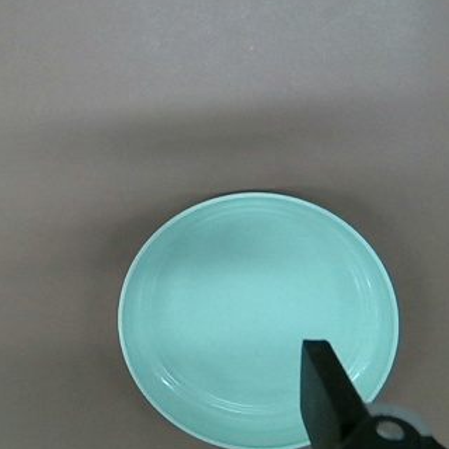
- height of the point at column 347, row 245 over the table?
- Measured up from the table, the point at column 347, row 245 is at 0.017 m.
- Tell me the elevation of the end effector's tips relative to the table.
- To bring its tips level with the table, the hand must descend 0.239 m.
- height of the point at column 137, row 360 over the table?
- The point at column 137, row 360 is 0.021 m above the table.
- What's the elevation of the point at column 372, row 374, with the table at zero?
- The point at column 372, row 374 is 0.022 m above the table.
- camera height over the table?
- The camera is 0.389 m above the table.
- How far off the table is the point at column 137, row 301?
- The point at column 137, row 301 is 0.016 m above the table.
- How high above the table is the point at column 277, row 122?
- Measured up from the table, the point at column 277, row 122 is at 0.000 m.
